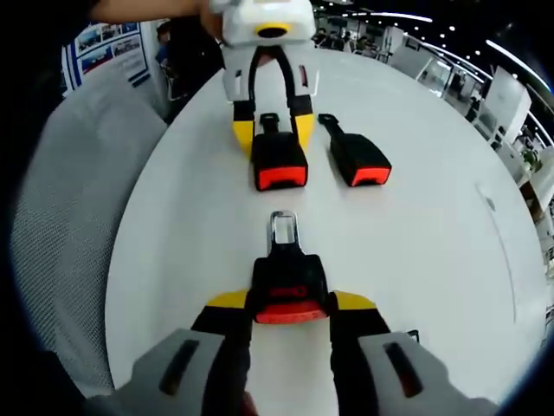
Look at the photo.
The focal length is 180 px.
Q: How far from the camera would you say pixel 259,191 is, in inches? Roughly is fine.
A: ~7 in.
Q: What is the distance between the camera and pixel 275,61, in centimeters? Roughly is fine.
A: ~55 cm.
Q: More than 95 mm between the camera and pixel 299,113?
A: Yes.
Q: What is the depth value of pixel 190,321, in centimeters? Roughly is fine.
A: ~11 cm.
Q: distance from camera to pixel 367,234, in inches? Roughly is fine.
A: ~6 in.
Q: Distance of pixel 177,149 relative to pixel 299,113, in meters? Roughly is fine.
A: ~0.18 m.
